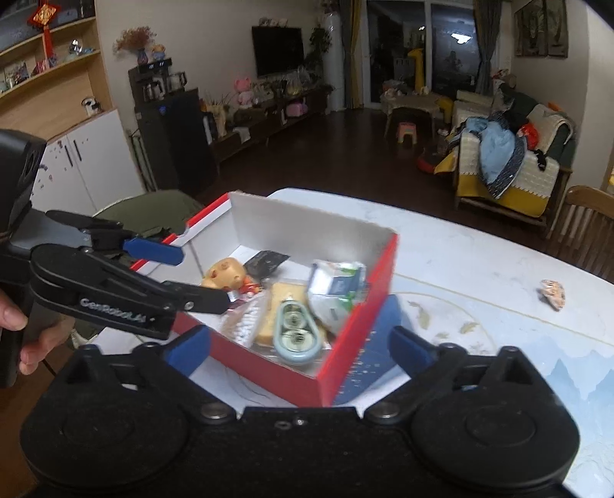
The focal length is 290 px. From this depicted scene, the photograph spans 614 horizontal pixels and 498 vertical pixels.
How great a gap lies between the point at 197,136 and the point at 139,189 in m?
0.652

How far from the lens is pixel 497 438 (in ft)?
0.129

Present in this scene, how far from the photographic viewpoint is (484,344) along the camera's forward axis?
0.314 meters

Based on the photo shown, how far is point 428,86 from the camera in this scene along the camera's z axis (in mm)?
3564

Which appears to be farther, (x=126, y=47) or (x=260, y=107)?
(x=260, y=107)

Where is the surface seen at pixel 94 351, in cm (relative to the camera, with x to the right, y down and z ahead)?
(-6.7, 2.9, 7.3)

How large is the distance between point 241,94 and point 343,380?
126.47 inches

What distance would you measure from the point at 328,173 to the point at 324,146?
723mm

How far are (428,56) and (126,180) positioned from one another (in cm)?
437.7

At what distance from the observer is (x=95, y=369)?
64 millimetres

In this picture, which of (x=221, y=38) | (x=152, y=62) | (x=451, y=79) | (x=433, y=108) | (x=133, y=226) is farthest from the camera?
(x=451, y=79)

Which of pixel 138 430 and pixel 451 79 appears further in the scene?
pixel 451 79

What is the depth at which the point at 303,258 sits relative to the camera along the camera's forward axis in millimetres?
451

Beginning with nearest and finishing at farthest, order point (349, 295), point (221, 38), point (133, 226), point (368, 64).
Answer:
point (349, 295), point (133, 226), point (221, 38), point (368, 64)

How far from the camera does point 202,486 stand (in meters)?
0.035

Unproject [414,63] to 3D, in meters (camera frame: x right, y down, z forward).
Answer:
(1.761, -3.077, 3.399)

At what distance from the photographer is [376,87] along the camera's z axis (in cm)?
398.7

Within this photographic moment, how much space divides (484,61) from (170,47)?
13.645 feet

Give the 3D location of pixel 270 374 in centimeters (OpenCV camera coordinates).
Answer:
(-2.7, 10.4, 24.9)

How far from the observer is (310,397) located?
24.2 cm

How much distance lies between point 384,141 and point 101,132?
8.960 ft

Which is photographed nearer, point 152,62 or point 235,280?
point 235,280

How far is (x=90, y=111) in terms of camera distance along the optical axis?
1.460 metres
